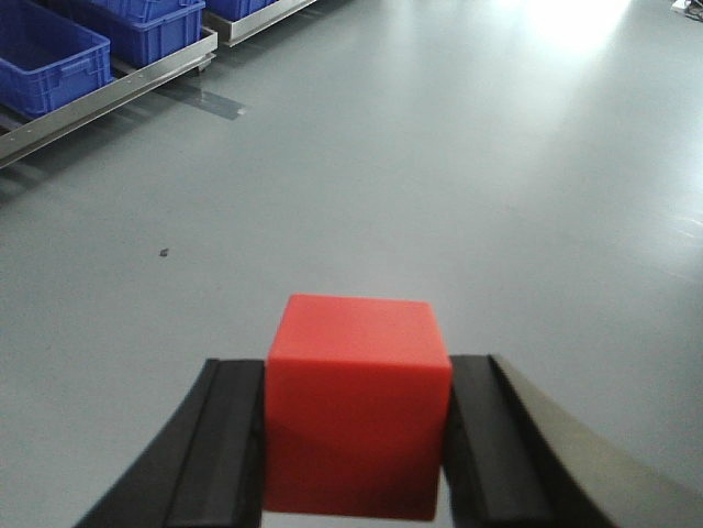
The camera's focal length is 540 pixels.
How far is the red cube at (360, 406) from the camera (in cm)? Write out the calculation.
True size: about 3.5 cm
Opposite edges: (266, 401), (446, 412)
Apparent size = sqrt((446 - 266)^2 + (412 - 401)^2) = 180 px
Depth = focal length * true size / apparent size = 540 * 3.5 / 180 = 10.5 cm
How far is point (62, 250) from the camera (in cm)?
155.2
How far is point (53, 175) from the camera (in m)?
1.805
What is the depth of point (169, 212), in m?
1.688
